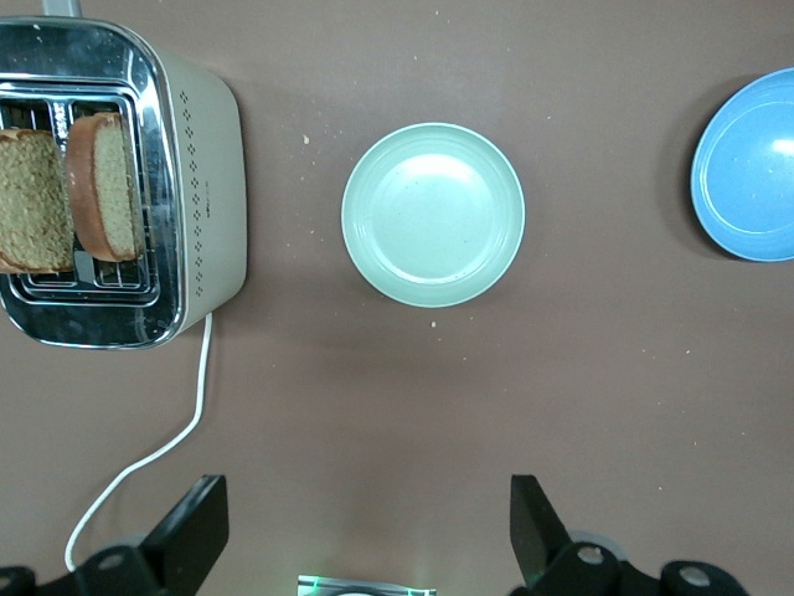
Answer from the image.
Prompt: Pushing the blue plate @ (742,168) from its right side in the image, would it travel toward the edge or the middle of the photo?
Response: The middle.

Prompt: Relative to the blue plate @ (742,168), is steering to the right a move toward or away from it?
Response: Toward.

